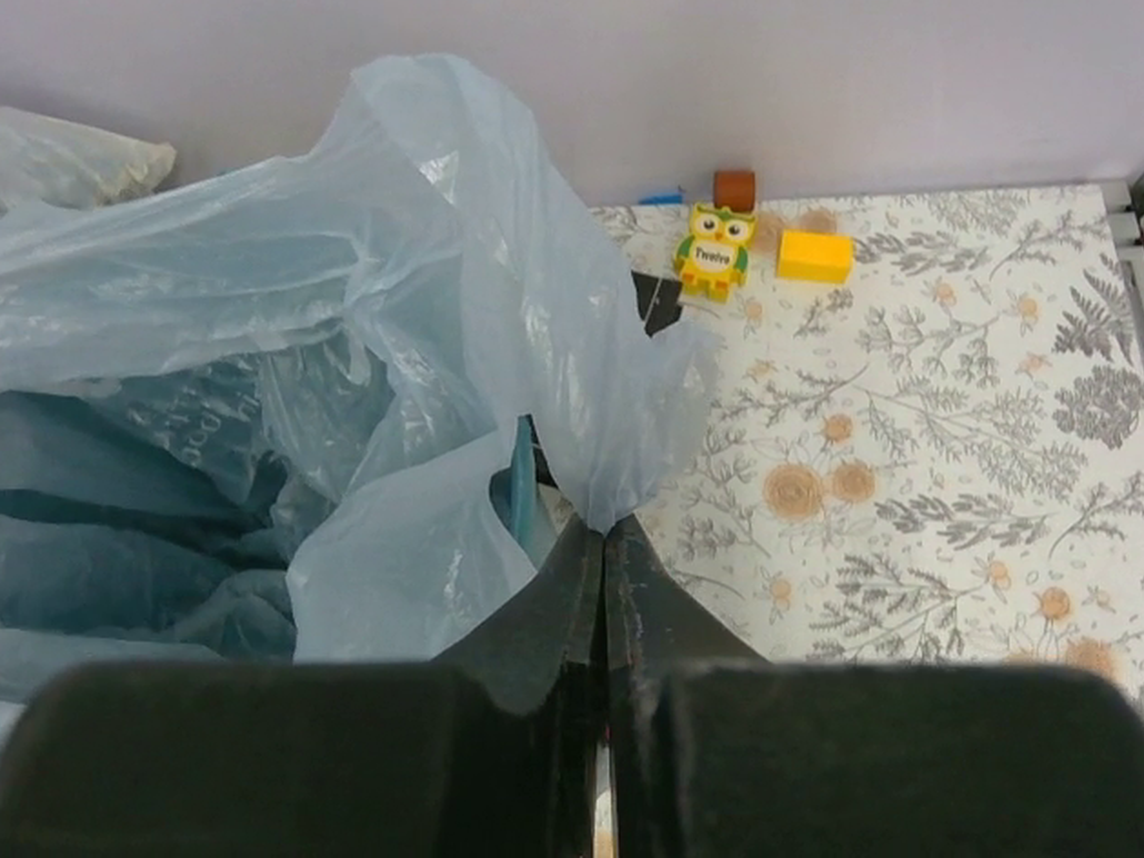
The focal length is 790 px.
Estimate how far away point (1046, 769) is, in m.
0.030
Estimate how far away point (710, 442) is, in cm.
54.6
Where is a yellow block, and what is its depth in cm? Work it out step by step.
Pixel: (815, 257)
Edge pixels: (776, 253), (856, 261)
Apparent size = sqrt((856 - 776)^2 + (261 - 253)^2) = 80 px
Actual size ≈ 5.6 cm
Distance = focal length * actual size / apparent size = 790 * 5.6 / 80 = 55.3 cm
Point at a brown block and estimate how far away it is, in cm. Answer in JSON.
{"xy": [733, 188], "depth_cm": 58.0}
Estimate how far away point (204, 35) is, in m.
0.464
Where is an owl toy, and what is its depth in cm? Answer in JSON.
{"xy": [717, 253], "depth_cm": 57.3}
